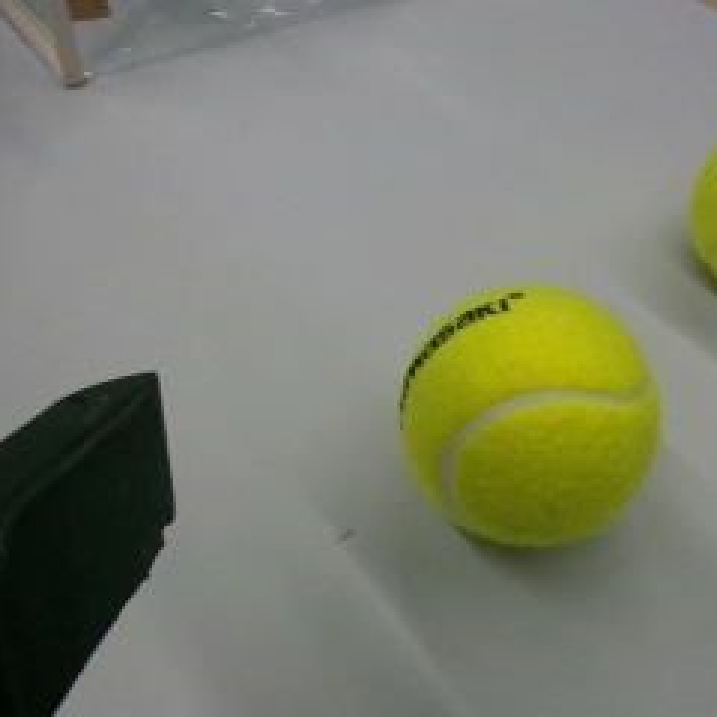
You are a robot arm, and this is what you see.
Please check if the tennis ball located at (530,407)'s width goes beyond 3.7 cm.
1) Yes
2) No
1
